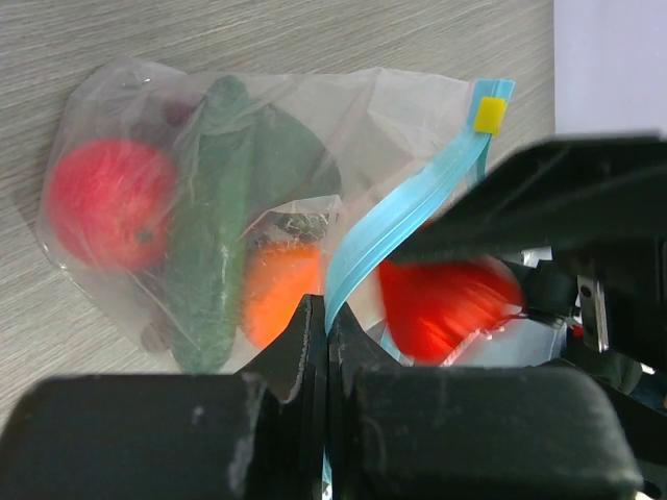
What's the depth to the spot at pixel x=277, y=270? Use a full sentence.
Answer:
The estimated depth of the spot at pixel x=277, y=270 from the camera is 23.0 cm.
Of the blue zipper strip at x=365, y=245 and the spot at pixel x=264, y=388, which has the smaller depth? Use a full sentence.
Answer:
Between the blue zipper strip at x=365, y=245 and the spot at pixel x=264, y=388, the one more in the foreground is the spot at pixel x=264, y=388.
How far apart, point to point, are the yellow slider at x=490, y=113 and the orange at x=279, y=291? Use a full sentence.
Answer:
As the crow flies, the yellow slider at x=490, y=113 to the orange at x=279, y=291 is 13.8 cm.
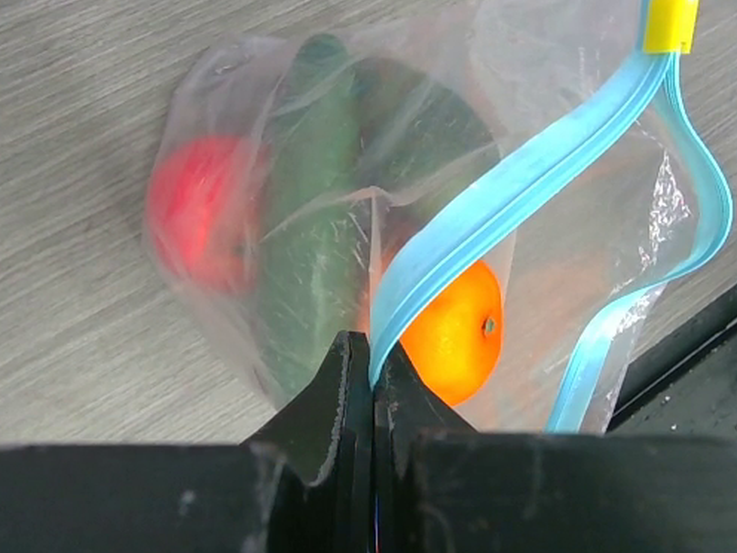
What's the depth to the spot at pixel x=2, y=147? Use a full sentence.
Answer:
The estimated depth of the spot at pixel x=2, y=147 from the camera is 28.7 cm.
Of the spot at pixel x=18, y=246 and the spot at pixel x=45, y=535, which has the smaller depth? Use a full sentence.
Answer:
Between the spot at pixel x=18, y=246 and the spot at pixel x=45, y=535, the one more in the foreground is the spot at pixel x=45, y=535.
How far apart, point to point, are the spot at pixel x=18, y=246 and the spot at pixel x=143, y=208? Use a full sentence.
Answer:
As the crow flies, the spot at pixel x=18, y=246 to the spot at pixel x=143, y=208 is 6.2 cm.
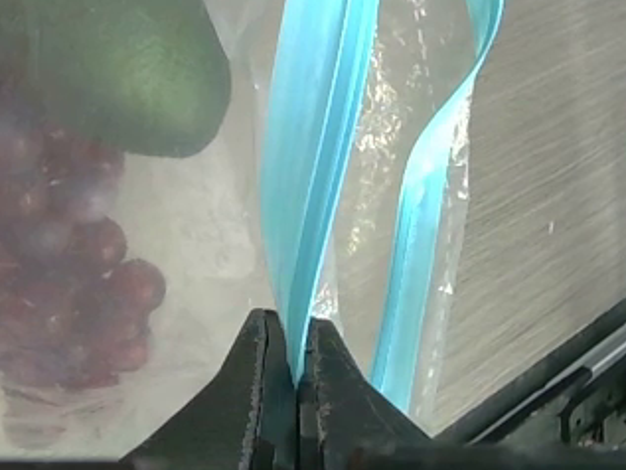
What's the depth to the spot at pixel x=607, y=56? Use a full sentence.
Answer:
The estimated depth of the spot at pixel x=607, y=56 from the camera is 51.6 cm.
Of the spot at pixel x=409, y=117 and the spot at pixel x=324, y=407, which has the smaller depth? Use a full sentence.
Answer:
Between the spot at pixel x=409, y=117 and the spot at pixel x=324, y=407, the one more in the foreground is the spot at pixel x=324, y=407.
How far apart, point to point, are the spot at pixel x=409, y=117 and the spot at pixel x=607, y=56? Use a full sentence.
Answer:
As the crow flies, the spot at pixel x=409, y=117 to the spot at pixel x=607, y=56 is 19.0 cm.
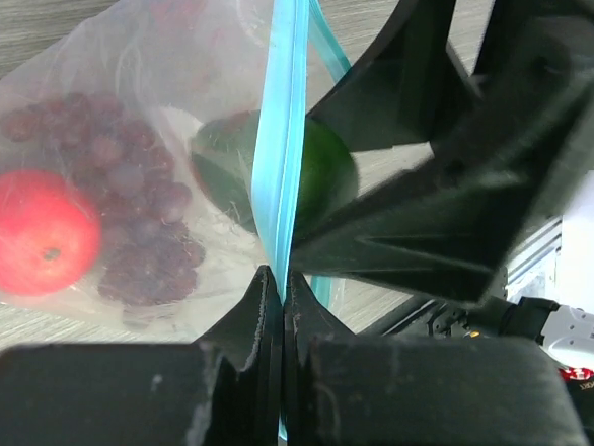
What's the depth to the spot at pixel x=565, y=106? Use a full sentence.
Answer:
The estimated depth of the spot at pixel x=565, y=106 from the camera is 9.1 cm.
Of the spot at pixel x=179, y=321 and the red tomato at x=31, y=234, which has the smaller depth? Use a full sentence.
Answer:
Between the spot at pixel x=179, y=321 and the red tomato at x=31, y=234, the one more in the foreground is the red tomato at x=31, y=234.
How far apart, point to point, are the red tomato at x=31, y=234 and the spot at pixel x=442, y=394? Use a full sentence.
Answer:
As the crow flies, the red tomato at x=31, y=234 to the spot at pixel x=442, y=394 is 28.9 cm.
